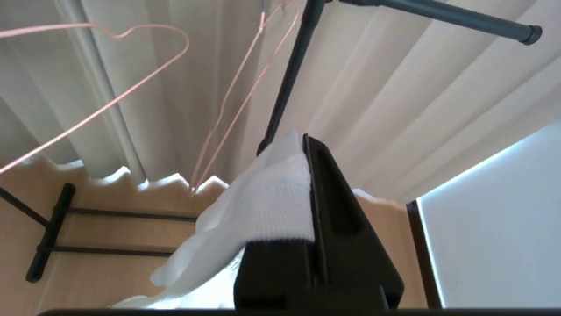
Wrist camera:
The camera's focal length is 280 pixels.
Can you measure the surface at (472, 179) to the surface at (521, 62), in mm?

roughly 609 millimetres

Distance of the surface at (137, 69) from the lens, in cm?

Roughly 77.5 centimetres from the viewpoint.

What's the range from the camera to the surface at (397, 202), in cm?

The camera is 166.0 centimetres from the surface at (397, 202).

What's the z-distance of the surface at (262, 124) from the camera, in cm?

It's 102.1 centimetres away.

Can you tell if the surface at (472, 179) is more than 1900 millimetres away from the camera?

no

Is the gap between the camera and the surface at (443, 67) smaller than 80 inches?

yes

